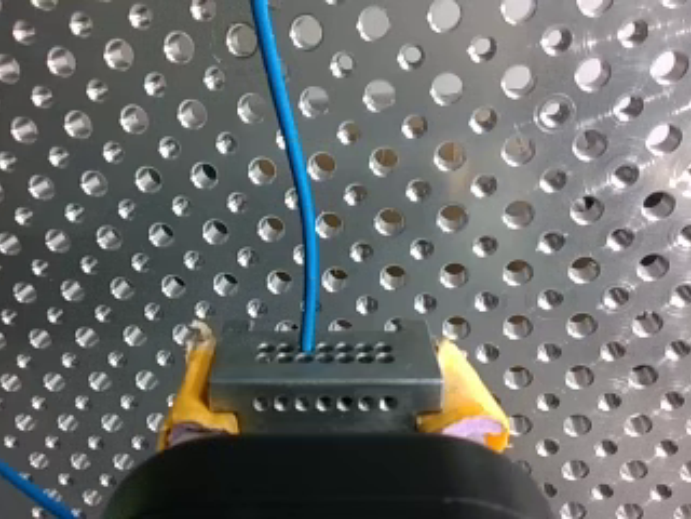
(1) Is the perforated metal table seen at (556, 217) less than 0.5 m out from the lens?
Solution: yes
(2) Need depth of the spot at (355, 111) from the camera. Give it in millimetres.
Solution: That's 202 mm.
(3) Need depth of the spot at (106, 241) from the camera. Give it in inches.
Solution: About 9.1 in.
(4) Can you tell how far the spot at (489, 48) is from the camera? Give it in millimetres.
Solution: Close to 193 mm.
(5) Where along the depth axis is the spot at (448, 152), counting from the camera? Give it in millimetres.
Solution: The spot at (448, 152) sits about 205 mm away.
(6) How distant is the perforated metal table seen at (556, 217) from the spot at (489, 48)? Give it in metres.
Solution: approx 0.056 m
